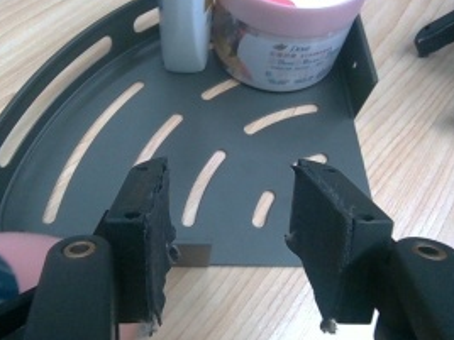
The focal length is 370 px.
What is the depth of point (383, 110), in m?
0.26
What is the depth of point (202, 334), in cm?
18.7
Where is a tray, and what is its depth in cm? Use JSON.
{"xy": [337, 134], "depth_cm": 24.5}
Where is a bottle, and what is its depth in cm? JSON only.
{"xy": [183, 26], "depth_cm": 22.0}
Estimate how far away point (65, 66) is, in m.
0.23
